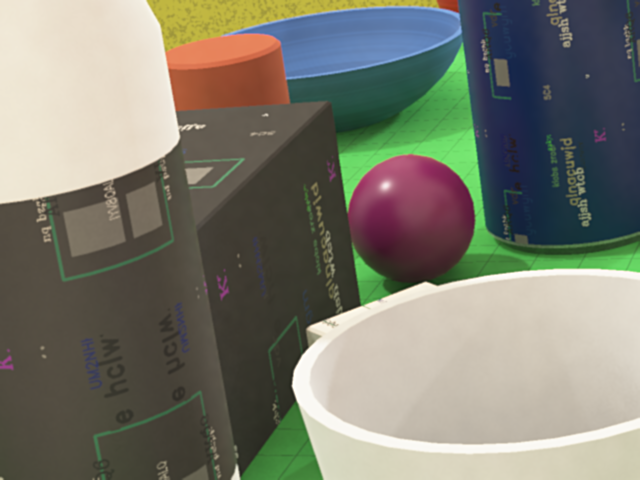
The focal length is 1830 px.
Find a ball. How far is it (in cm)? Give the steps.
Pixel: (411, 218)
Opposite edges: (350, 227), (474, 209)
Size in pixels = √((474 − 350)² + (227 − 209)²) = 125 px
Real size ≈ 4.1 cm
Distance from the camera = focal length × real size ÷ size in pixels = 1830 × 4.1 ÷ 125 = 60.0 cm
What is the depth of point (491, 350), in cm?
37.1
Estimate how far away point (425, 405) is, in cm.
36.8
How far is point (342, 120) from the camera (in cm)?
79.0
